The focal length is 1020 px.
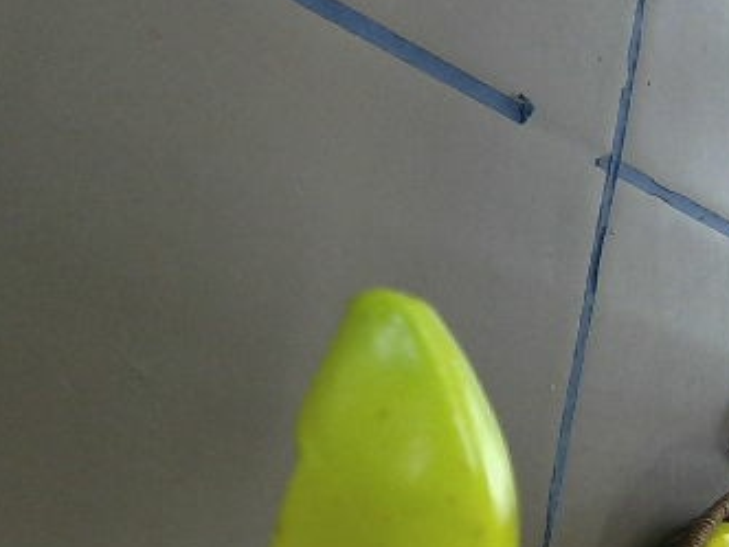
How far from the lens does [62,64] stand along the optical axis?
344 mm

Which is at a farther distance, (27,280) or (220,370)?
(220,370)

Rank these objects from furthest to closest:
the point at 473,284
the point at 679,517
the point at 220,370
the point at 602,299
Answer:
the point at 679,517
the point at 602,299
the point at 473,284
the point at 220,370

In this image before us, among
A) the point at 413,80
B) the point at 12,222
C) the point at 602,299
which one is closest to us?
the point at 12,222

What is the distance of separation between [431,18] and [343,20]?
58 millimetres

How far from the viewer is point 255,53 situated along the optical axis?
0.404 meters

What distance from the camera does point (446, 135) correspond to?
49.1 cm

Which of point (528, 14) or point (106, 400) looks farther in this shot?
point (528, 14)

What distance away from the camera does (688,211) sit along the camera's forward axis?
0.667 metres

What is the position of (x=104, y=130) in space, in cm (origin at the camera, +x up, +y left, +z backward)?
(5.1, 9.2, -35.7)

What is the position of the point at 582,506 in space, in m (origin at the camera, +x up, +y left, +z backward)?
(-0.134, -0.125, -0.599)

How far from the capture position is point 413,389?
0.145 metres

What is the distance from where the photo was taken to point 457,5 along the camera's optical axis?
1.610ft

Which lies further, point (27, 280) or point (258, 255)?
point (258, 255)

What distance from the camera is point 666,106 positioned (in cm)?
63.7

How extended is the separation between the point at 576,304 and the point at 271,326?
0.226 metres

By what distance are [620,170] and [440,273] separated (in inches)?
6.62

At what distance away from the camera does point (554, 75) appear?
551 mm

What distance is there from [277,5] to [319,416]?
11.56 inches

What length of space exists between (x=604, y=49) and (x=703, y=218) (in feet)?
0.520

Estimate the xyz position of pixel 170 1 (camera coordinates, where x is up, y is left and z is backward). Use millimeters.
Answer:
(101, 72, -373)

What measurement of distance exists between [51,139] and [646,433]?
17.26 inches

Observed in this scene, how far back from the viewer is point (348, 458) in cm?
14.1
